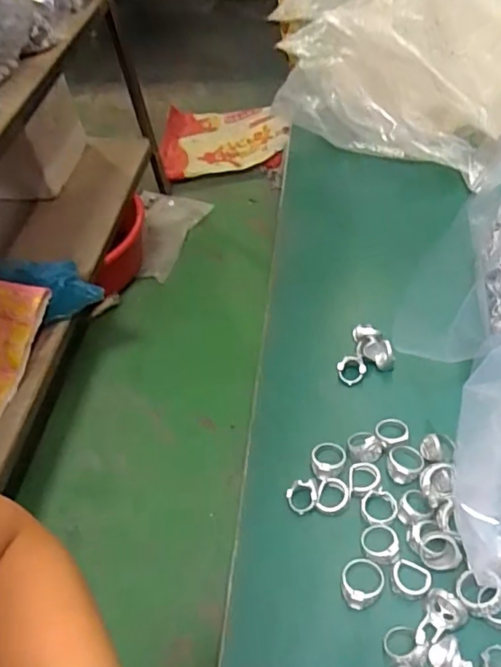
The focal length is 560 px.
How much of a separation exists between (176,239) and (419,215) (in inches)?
43.73

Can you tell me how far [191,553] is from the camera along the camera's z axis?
1045mm

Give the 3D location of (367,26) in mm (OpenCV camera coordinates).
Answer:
(121, -306, 592)

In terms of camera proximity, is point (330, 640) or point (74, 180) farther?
point (74, 180)

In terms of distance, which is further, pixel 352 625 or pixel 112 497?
pixel 112 497

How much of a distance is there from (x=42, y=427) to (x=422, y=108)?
1075 mm

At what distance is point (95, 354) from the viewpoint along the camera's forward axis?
1434mm

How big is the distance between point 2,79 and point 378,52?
82.7 centimetres

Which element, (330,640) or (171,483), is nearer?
(330,640)

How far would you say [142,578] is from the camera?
1007mm

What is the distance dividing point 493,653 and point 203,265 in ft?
4.621

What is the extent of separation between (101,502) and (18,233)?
79.0cm

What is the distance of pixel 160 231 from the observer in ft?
5.612

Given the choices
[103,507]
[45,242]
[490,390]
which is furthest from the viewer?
[45,242]

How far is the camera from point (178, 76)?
2.301 meters

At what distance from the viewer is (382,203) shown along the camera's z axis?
59.8cm

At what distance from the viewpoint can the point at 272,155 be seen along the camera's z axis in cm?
184.8

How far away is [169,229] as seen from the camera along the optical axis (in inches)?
66.18

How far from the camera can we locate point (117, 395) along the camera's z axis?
1351 millimetres

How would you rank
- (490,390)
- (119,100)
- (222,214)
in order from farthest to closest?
(119,100)
(222,214)
(490,390)

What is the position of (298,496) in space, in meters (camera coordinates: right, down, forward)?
(0.033, 0.111, 0.361)

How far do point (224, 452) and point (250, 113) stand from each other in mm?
1256

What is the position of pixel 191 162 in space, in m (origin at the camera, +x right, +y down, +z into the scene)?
(-0.183, -0.543, 1.911)
